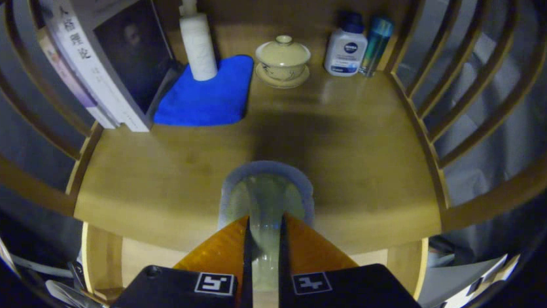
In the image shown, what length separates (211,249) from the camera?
0.099 m

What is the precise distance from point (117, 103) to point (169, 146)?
10.2cm

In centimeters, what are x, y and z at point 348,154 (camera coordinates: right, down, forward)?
(10.2, 0.1, 28.0)

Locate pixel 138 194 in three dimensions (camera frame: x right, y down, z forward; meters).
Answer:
(-0.177, 0.065, 0.238)

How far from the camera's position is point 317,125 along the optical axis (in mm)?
302

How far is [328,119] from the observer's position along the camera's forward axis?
1.011 ft

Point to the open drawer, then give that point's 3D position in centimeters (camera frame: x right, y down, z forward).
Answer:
(118, 262), at (-28.0, 23.8, 26.6)

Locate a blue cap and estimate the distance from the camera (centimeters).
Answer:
[352,23], 25.5 centimeters

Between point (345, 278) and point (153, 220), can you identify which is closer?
point (345, 278)

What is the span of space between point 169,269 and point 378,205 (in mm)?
251

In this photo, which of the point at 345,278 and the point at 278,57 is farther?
the point at 278,57

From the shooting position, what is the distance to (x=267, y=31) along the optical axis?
30.1 cm

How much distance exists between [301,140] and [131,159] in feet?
0.804

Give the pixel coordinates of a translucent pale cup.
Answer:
[265, 189]

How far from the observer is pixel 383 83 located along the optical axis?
359mm

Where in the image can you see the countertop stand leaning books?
[105, 46]

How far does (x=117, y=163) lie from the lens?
0.256m

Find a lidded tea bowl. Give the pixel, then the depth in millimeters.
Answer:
[282, 59], 288 millimeters

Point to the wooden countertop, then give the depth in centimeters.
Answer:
(367,156), 27.9 centimeters

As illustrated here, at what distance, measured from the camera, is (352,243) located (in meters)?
0.222

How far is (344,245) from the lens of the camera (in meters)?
0.222

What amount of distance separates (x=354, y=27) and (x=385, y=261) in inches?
17.16
